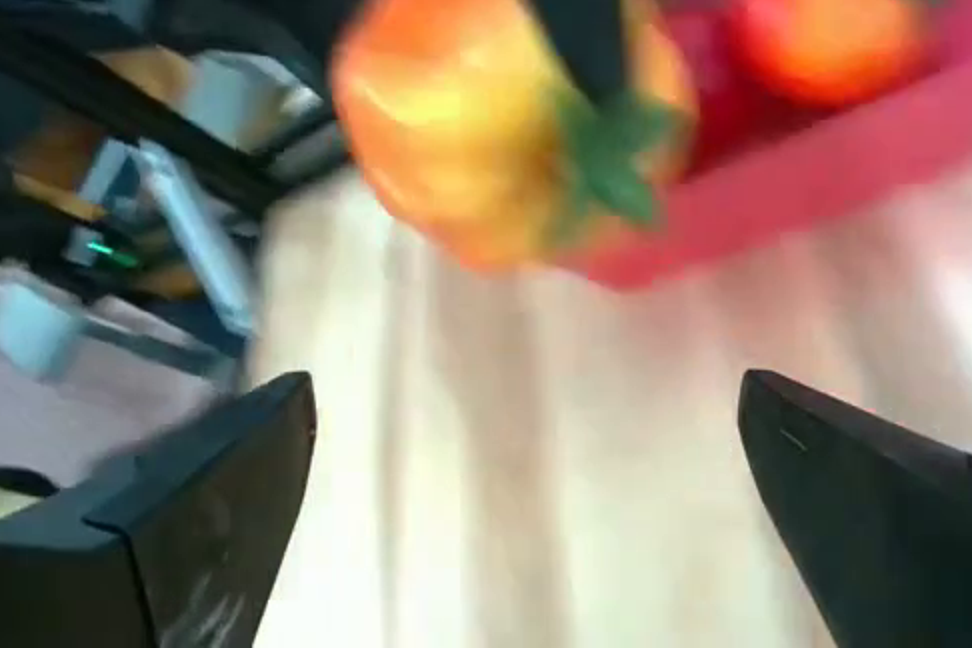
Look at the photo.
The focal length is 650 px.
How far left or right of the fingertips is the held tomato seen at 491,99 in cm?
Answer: left: 0.6 centimeters
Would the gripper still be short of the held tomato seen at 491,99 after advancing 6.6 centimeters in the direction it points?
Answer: no
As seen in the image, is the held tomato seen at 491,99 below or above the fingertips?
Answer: above
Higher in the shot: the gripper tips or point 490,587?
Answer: the gripper tips
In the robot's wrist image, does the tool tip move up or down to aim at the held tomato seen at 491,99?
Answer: up
